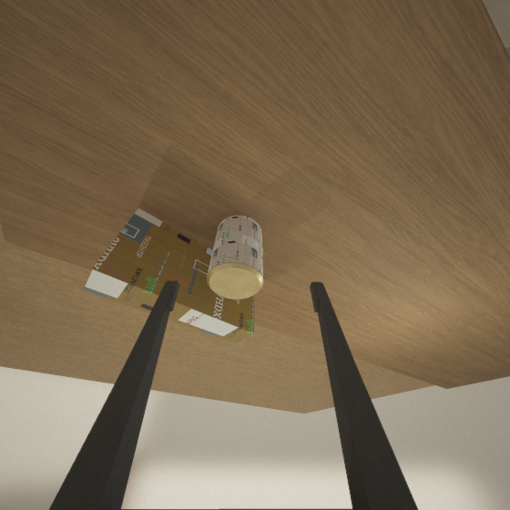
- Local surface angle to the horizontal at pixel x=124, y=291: 0°
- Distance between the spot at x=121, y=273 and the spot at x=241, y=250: 14.5 cm
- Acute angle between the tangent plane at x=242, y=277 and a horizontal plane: 0°
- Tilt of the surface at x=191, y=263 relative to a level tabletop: 90°
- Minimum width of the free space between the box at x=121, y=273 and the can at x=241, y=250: 2.7 cm
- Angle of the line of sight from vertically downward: 44°
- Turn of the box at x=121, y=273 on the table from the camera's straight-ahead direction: 50°
